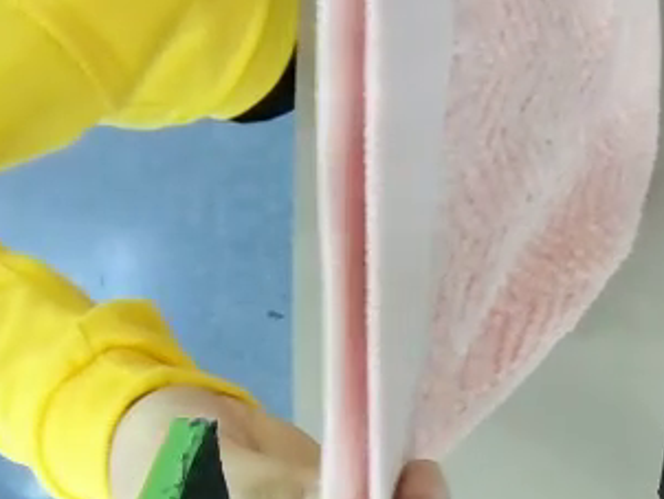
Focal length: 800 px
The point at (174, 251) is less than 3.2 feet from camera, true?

no

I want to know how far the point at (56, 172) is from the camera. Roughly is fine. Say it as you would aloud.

seven feet

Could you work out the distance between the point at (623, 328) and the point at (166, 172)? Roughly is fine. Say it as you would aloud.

five feet

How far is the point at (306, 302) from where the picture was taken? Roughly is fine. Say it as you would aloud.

two feet

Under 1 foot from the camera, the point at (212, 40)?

no

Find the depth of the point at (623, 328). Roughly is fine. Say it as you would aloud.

two feet

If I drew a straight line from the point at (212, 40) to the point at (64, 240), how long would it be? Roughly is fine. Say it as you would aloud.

six feet

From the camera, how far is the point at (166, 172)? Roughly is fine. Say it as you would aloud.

seven feet

